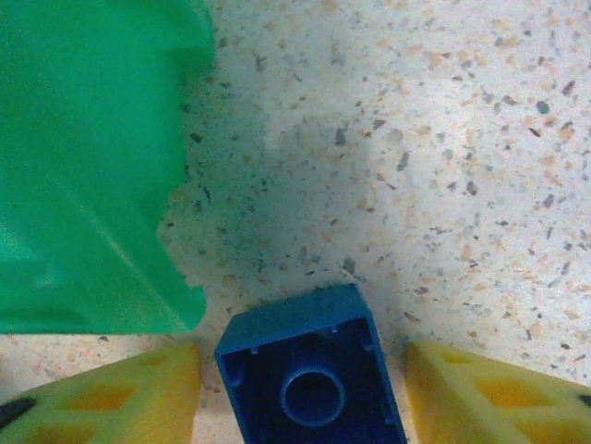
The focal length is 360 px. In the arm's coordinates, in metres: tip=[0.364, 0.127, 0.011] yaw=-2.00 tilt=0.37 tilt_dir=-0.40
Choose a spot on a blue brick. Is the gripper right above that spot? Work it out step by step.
Blue brick: at (308, 393)
Going straight down, the gripper lands at: (302, 360)
Gap right in the image ≈ 0.002 m
Gap up in the image ≈ 0.000 m
Image right, in the arm's axes = (cos(yaw), sin(yaw)) = (cos(-2.00), sin(-2.00)) = (-0.416, -0.909)
Image up, in the arm's axes = (-sin(yaw), cos(yaw)) = (0.909, -0.416)
Move = gap right × image right + gap up × image up = 0.002 × (-0.416, -0.909) + 0.000 × (0.909, -0.416) = (-0.001, -0.002) m
Goal = tip + move = (0.364, 0.127) + (-0.001, -0.002) = (0.363, 0.125) m
Distance to move = √((-0.001)² + (-0.002)²) = 0.002 m
Lined up (within 0.02 m)? 0.002 < 0.02, so yes
